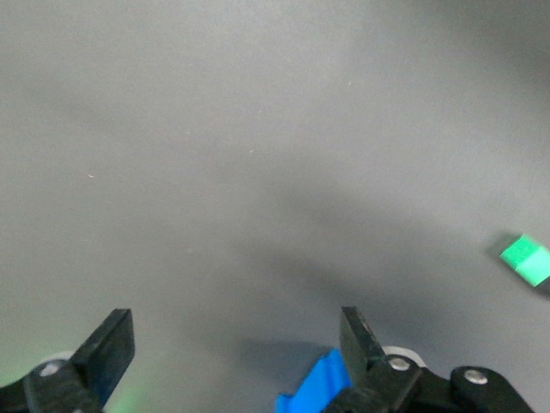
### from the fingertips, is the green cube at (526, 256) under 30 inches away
yes

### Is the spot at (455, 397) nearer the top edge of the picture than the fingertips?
no

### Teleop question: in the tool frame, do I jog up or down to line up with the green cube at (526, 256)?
down

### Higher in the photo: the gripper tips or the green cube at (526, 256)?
the green cube at (526, 256)

